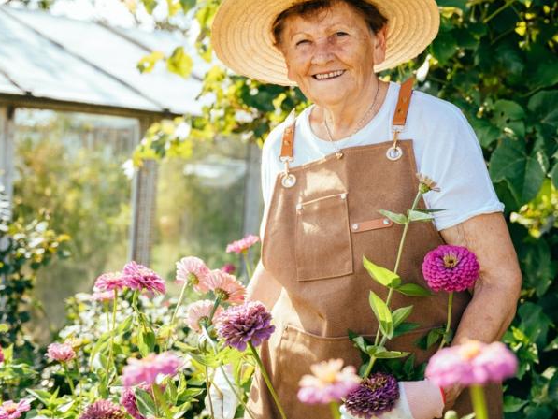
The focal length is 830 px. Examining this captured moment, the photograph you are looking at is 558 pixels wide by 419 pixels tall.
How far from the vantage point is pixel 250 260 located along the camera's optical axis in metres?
5.29

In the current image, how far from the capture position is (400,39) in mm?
1840

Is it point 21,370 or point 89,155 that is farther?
point 89,155

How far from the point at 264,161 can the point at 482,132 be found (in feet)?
2.52

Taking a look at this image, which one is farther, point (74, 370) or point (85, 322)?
point (85, 322)

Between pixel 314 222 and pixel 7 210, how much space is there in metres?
2.80

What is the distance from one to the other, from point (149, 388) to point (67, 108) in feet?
11.9

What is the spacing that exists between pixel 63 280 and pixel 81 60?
57.0 inches

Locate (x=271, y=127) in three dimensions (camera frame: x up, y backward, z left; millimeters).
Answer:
(328, -3327, 30)

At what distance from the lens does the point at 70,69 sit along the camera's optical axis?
201 inches

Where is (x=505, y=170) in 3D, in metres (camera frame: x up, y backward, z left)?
(0.10, -2.14, -0.59)

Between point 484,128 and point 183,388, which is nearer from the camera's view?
point 183,388

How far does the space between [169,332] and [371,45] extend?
733 millimetres

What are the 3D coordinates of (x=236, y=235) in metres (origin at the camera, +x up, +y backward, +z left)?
(-0.19, -6.12, 0.31)

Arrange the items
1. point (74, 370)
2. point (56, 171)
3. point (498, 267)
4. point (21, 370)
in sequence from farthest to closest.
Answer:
point (56, 171) → point (74, 370) → point (21, 370) → point (498, 267)

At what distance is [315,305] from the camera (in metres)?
1.52

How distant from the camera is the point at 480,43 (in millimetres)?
2361

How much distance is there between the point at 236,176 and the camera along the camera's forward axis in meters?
6.08

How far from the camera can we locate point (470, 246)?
4.58 ft

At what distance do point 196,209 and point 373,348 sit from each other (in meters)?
4.80

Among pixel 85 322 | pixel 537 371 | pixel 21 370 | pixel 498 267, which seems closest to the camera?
pixel 498 267

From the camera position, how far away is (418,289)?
1304 millimetres

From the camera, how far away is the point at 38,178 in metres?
4.92
